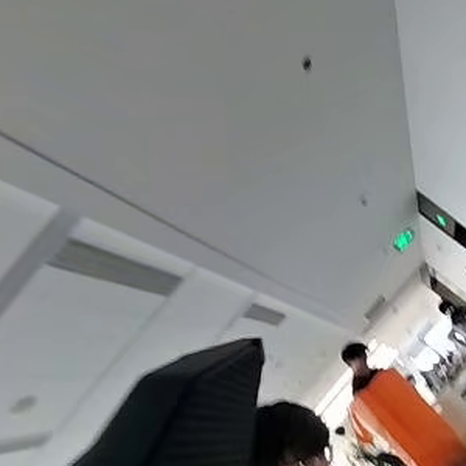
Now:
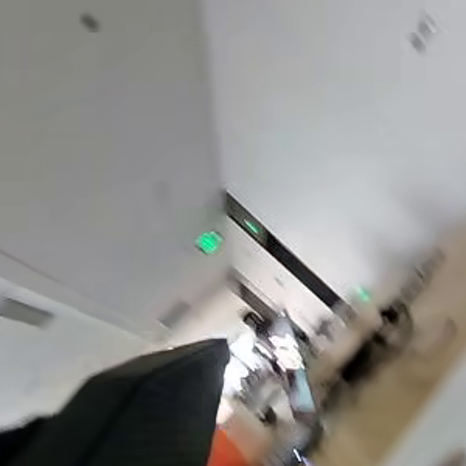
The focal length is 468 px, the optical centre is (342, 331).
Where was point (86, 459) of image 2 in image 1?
on the gripper
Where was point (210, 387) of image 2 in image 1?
on the gripper
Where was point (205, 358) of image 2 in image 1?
on the gripper
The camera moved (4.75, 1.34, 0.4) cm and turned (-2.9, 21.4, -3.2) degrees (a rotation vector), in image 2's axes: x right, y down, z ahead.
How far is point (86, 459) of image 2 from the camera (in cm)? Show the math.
In image 1: it moves with the camera, so can't triangulate
Estimated depth ≈ 5.8 cm
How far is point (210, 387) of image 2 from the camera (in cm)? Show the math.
In image 1: it moves with the camera, so can't triangulate
Estimated depth ≈ 8.9 cm
